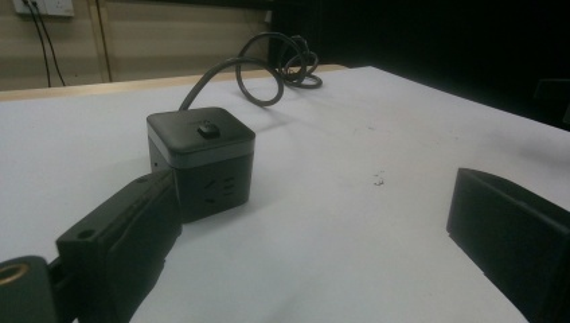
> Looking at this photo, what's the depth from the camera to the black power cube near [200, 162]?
18 centimeters.
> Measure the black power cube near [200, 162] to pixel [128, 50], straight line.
140 centimeters.
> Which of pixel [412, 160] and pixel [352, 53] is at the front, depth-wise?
Pixel [412, 160].
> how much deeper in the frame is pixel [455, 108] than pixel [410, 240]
30 centimeters.
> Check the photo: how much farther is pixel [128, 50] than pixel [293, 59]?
79 centimeters.
